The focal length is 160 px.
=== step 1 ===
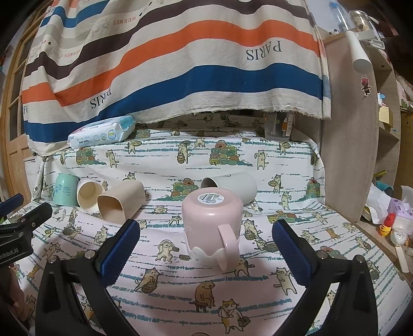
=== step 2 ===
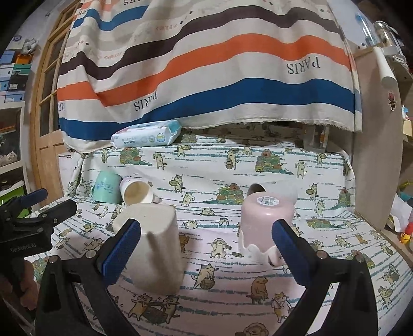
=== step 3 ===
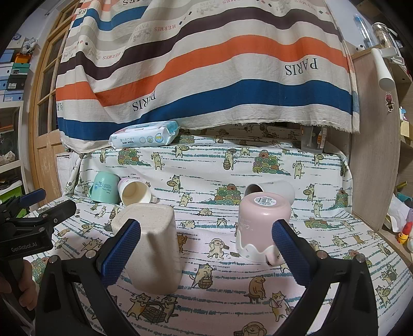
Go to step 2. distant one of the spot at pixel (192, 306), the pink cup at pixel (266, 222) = the pink cup at pixel (266, 222)
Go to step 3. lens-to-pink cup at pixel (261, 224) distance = 19.8 centimetres
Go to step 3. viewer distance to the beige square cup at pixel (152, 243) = 13.3 centimetres
